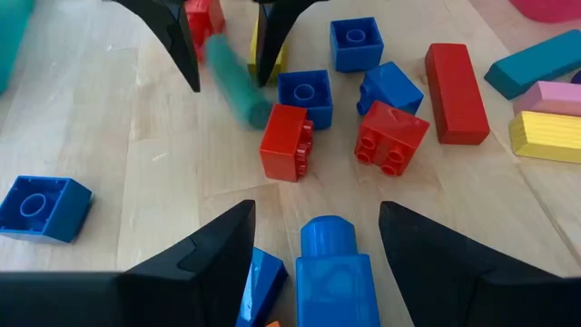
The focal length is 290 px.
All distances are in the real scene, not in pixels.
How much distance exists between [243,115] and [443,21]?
0.607 ft

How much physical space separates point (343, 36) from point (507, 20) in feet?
0.455

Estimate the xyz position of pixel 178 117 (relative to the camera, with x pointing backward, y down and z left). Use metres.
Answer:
(-0.205, -0.034, 0.080)

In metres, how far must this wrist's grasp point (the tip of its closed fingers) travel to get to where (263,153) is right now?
0.058

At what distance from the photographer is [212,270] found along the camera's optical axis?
0.207 feet

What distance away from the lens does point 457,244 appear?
0.071m

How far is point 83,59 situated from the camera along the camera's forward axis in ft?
0.791

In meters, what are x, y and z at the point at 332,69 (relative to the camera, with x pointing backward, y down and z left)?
(-0.219, -0.072, -0.029)

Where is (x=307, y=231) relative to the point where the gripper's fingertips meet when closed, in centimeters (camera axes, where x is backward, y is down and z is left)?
(-2.8, 1.1, 0.3)

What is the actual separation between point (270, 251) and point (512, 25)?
9.97 inches

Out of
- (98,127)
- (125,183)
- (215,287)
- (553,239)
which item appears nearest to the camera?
(215,287)

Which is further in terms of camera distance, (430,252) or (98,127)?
(98,127)

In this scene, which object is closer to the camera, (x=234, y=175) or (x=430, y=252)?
(x=430, y=252)

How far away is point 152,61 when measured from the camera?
9.26 inches

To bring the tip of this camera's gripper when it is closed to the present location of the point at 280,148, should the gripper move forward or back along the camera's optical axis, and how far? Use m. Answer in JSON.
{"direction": "forward", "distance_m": 0.043}

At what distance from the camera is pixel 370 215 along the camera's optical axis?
163 millimetres

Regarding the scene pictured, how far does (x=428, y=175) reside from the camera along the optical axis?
0.173m

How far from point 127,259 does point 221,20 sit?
7.67 inches

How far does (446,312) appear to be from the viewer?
2.73 inches

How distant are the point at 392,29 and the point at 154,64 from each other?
0.193 metres

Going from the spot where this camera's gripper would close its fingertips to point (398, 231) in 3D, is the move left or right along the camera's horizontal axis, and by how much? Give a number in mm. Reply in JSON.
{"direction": "right", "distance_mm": 23}

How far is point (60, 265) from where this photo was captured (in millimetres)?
160

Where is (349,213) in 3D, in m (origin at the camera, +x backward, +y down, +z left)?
(-0.165, 0.026, -0.031)

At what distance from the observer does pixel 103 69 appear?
234 millimetres

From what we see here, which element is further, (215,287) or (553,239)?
(553,239)

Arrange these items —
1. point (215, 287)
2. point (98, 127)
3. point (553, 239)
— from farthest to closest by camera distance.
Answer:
1. point (98, 127)
2. point (553, 239)
3. point (215, 287)
